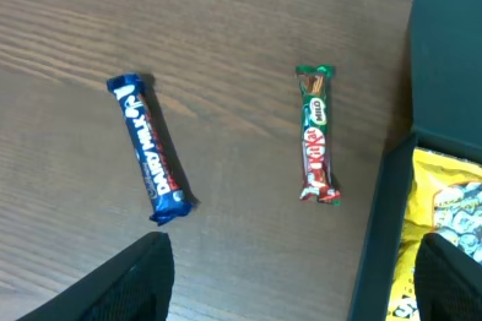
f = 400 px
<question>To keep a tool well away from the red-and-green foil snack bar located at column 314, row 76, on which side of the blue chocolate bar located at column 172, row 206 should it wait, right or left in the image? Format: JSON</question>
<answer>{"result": "left"}</answer>
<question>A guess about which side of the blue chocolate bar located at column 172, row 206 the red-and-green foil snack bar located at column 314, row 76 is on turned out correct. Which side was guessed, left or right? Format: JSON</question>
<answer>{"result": "right"}</answer>
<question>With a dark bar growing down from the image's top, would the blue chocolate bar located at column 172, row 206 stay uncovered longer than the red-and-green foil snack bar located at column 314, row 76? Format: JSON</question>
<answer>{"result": "yes"}</answer>
